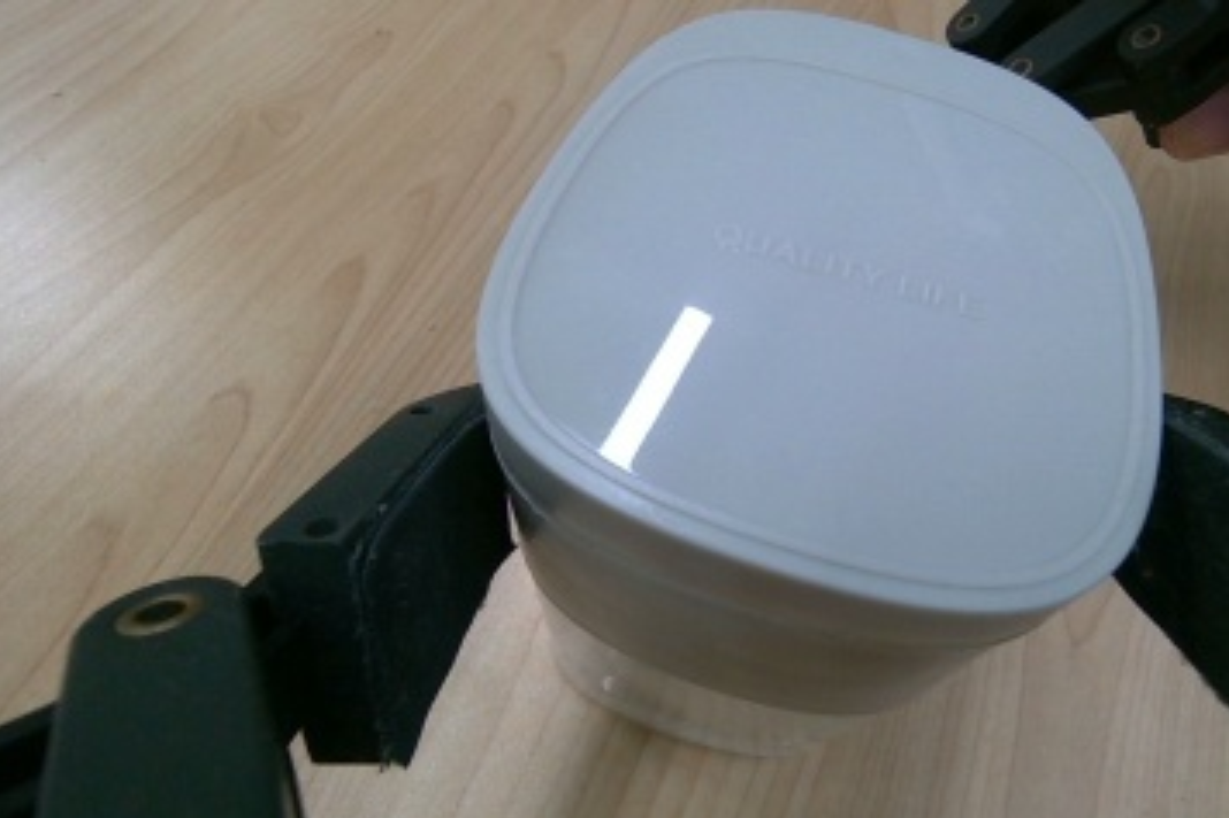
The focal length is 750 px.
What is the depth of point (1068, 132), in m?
0.091
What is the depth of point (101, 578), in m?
0.167
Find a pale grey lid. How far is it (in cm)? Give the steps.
Pixel: (823, 291)
Edge pixels: (520, 216), (1159, 395)
Apparent span = sqrt((1159 - 520)^2 + (395 - 216)^2) = 664 px
Real span: about 6.9 cm
Distance from the camera = focal length * real span / apparent span = 750 * 6.9 / 664 = 7.8 cm
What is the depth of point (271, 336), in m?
0.204
